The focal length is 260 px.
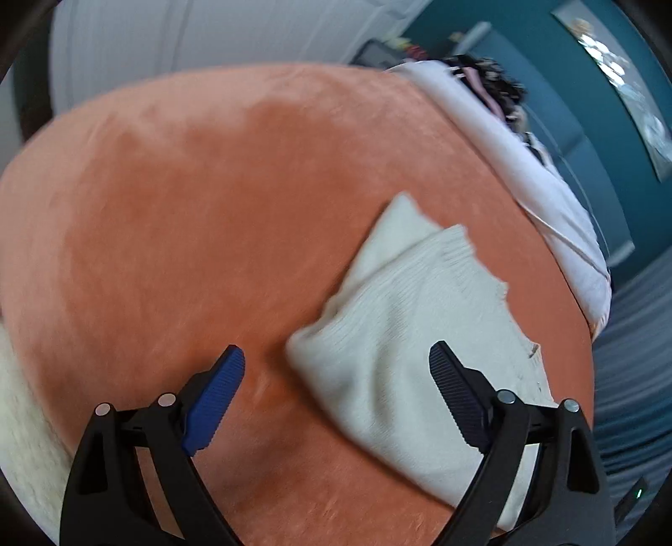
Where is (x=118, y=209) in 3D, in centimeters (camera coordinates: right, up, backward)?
(-13.5, 4.1, -11.6)

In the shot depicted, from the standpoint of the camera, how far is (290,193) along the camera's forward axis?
19.1 centimetres

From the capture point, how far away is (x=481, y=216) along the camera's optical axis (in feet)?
1.351

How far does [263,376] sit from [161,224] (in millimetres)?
108

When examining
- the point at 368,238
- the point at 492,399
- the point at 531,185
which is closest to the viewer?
the point at 492,399

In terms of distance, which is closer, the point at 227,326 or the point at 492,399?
the point at 492,399

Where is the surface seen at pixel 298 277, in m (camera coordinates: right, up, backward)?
(-0.023, -0.002, -0.166)

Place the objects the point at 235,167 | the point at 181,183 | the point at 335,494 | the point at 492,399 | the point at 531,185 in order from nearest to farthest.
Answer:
1. the point at 492,399
2. the point at 335,494
3. the point at 181,183
4. the point at 235,167
5. the point at 531,185

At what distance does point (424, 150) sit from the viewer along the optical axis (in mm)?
396

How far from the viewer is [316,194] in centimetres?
20.6

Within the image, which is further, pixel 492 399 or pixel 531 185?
pixel 531 185

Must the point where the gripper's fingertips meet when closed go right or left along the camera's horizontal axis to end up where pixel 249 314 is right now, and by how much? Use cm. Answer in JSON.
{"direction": "left", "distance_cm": 4.7}

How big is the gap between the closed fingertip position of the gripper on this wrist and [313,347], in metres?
0.013

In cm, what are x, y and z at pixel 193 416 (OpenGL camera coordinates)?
(-4.3, -4.3, -6.2)

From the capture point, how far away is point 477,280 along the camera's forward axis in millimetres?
271

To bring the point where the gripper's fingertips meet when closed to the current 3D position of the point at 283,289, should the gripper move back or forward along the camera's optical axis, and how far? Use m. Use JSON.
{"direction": "forward", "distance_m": 0.026}

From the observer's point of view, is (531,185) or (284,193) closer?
(284,193)

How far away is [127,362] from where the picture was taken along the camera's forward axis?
0.094m

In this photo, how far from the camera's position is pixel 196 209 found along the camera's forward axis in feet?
0.481

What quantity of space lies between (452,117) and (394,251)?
709mm

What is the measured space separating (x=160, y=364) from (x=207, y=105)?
0.225 m

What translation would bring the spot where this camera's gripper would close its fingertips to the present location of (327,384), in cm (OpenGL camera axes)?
(-0.4, -2.6, -0.4)

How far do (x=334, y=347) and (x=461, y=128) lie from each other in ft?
2.677

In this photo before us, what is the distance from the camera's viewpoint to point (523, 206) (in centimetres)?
70.0

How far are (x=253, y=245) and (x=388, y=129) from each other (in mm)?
316

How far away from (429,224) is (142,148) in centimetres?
28.3

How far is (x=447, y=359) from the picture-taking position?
0.308 ft
